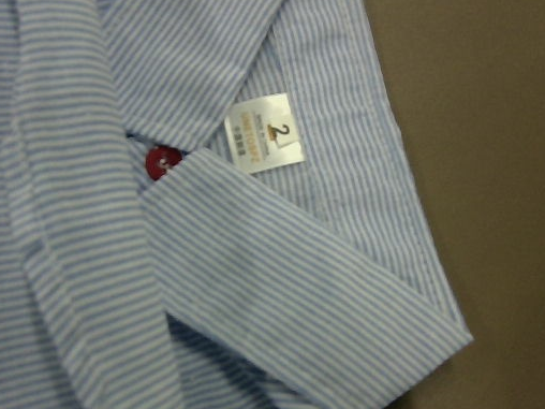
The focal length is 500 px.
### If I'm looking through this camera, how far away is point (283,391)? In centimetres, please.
14.8 centimetres.

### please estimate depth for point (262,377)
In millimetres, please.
150 millimetres.

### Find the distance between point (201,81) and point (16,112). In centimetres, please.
5.8 centimetres.

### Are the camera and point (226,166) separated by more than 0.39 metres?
No.

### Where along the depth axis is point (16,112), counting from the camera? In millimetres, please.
151 millimetres.

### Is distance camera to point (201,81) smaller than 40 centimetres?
Yes.

